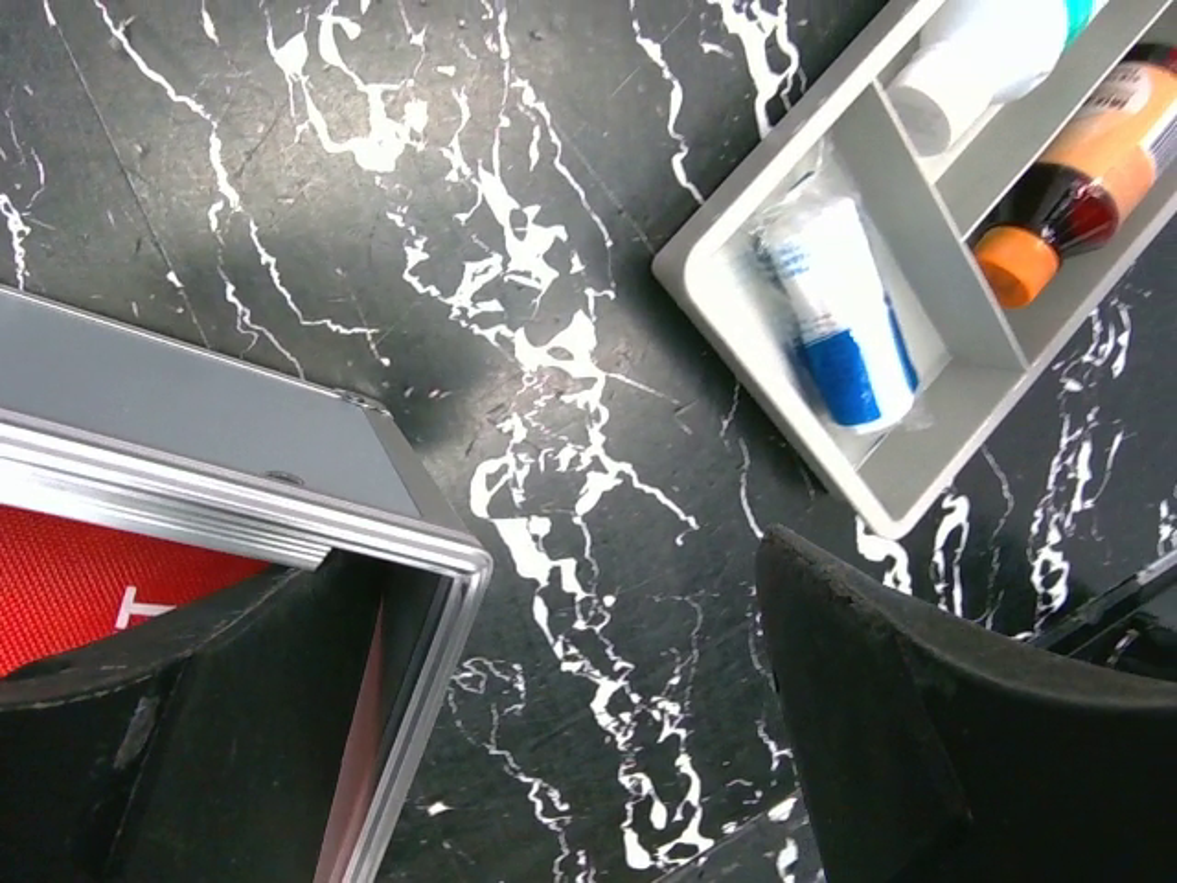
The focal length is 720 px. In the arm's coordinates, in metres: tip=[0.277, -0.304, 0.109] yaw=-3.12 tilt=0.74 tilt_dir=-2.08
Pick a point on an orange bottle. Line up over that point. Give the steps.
Orange bottle: pixel (1093, 175)
Going straight down, the gripper lands at: (453, 441)
Error right in the picture ≈ 0.219 m
Error up in the picture ≈ 0.086 m
Picture right, in the arm's axes = (cos(yaw), sin(yaw)) = (cos(-3.12), sin(-3.12)) = (-1.000, -0.022)
Picture up, in the arm's axes = (-sin(yaw), cos(yaw)) = (0.022, -1.000)
Move = error right × picture right + error up × picture up = 0.219 × (-1.000, -0.022) + 0.086 × (0.022, -1.000) = (-0.217, -0.091) m
Target = tip + move = (0.277, -0.304) + (-0.217, -0.091) = (0.060, -0.395) m
Distance to move = √((-0.217)² + (-0.091)²) = 0.235 m
Already lined up (within 0.02 m)? 0.235 ≥ 0.02, so no
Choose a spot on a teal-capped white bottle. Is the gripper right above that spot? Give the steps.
Teal-capped white bottle: pixel (986, 54)
Going straight down, the gripper lands at: (453, 441)
Error right in the picture ≈ 0.163 m
Error up in the picture ≈ 0.120 m
Picture right, in the arm's axes = (cos(yaw), sin(yaw)) = (cos(-3.12), sin(-3.12)) = (-1.000, -0.022)
Picture up, in the arm's axes = (-sin(yaw), cos(yaw)) = (0.022, -1.000)
Move = error right × picture right + error up × picture up = 0.163 × (-1.000, -0.022) + 0.120 × (0.022, -1.000) = (-0.160, -0.124) m
Target = tip + move = (0.277, -0.304) + (-0.160, -0.124) = (0.117, -0.428) m
Distance to move = √((-0.160)² + (-0.124)²) = 0.202 m
Lined up (within 0.02 m)? 0.202 ≥ 0.02, so no
